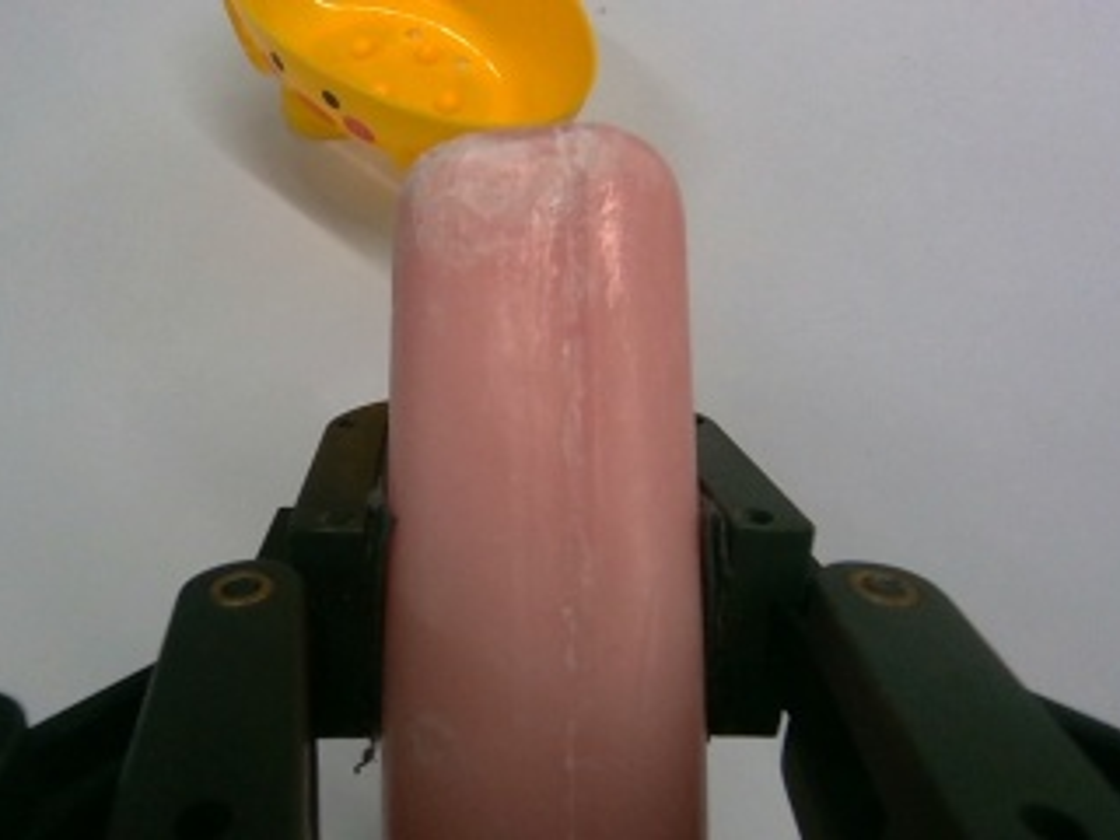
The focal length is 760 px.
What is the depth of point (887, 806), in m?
0.053
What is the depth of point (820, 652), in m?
0.068
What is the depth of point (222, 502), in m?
0.212
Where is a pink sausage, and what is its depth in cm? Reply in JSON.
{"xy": [540, 614], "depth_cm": 7.1}
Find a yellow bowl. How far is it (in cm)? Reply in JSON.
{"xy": [407, 75], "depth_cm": 23.7}
